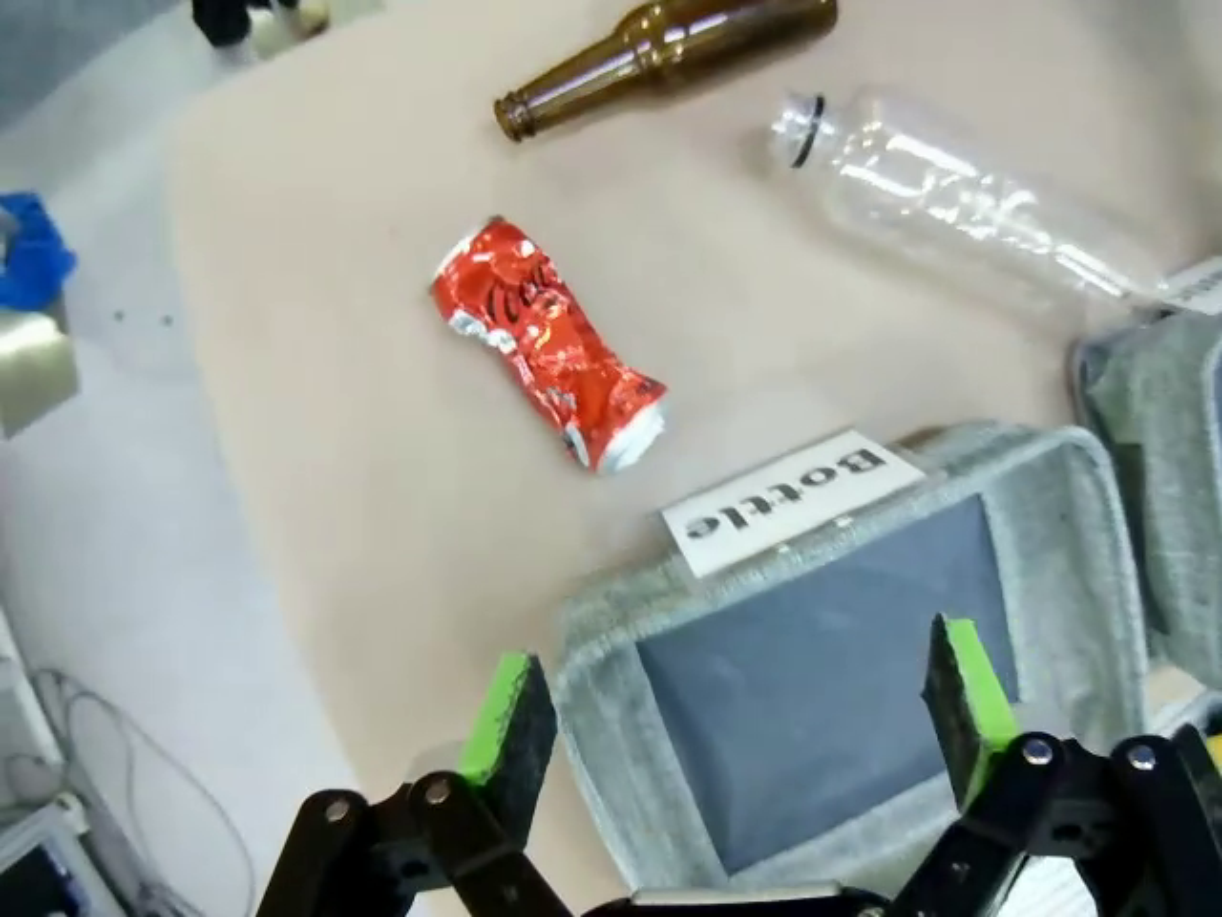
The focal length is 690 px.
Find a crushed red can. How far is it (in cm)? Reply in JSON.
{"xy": [503, 295], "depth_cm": 30.4}
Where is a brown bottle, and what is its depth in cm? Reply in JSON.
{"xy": [669, 42], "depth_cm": 30.1}
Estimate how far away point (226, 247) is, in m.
0.331
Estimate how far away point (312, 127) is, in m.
0.332
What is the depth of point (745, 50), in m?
0.316
